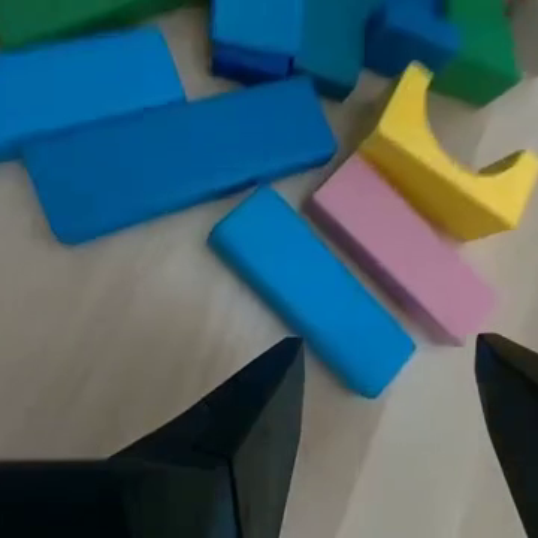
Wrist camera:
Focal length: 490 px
<question>Working leftmost-first in the camera view, which should be grasped before the other, the pink bar at (359,209) or the long blue block at (141,165)?</question>
<answer>the long blue block</answer>
<question>If the image were rotated 180 degrees, which side would the pink bar at (359,209) be on, left or right?</question>
<answer>left</answer>
<question>Sweeping the long blue block at (141,165) farther from the long green block at (478,75): fingers go on which side of the long blue block at (141,165), left or right, in the camera view?</question>
<answer>right</answer>
<question>If this photo were rotated a quarter turn anticlockwise, which part would the long green block at (478,75) end up in, bottom or top?</question>
<answer>top</answer>
